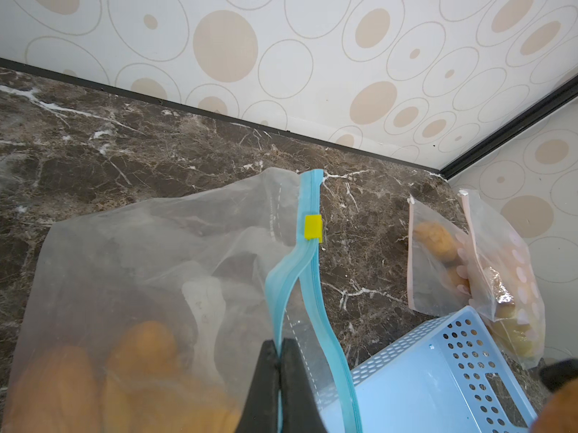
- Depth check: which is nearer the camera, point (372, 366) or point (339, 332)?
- Point (372, 366)
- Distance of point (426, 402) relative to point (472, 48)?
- 60.3 centimetres
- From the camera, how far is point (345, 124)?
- 59.1 centimetres
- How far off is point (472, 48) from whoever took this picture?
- 49.0 centimetres
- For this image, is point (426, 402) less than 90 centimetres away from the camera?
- Yes
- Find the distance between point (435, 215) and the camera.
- 55.7 centimetres
